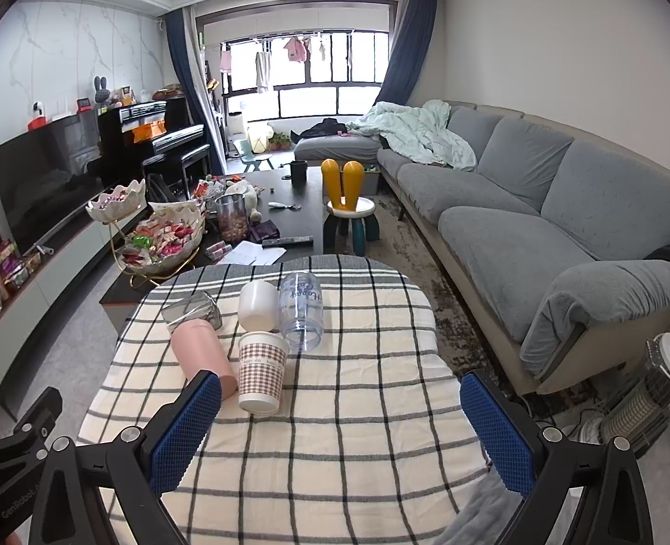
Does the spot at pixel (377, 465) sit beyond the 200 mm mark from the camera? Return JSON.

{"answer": true}

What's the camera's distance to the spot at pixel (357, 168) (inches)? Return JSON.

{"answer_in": 51.4}

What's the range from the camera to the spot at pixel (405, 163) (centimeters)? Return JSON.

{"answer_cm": 175.7}

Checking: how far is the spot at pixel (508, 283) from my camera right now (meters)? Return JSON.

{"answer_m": 0.715}

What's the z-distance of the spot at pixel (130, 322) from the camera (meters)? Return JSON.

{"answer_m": 0.468}

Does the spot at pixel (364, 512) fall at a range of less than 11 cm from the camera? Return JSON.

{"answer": false}

